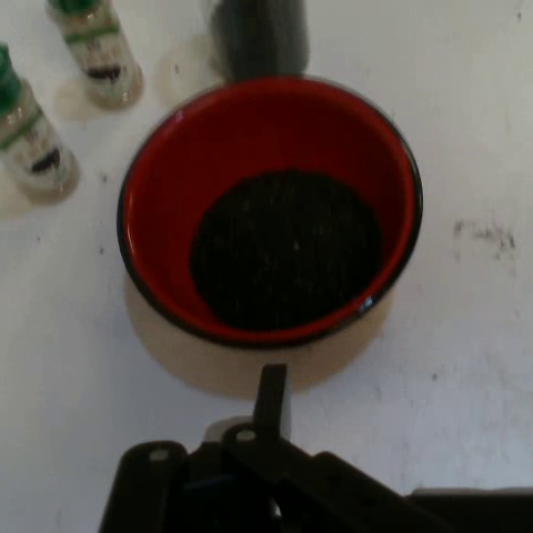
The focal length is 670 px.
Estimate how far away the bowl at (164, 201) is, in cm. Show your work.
True span ≈ 15.4 cm
Opposite edges: (118, 212), (422, 212)
Span in pixels = 422 - 118 = 304 px
Depth = focal length * true span / span in pixels = 670 * 15.4 / 304 = 33.9 cm
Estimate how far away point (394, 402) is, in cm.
35.2
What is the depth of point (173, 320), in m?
0.33
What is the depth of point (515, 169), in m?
0.40
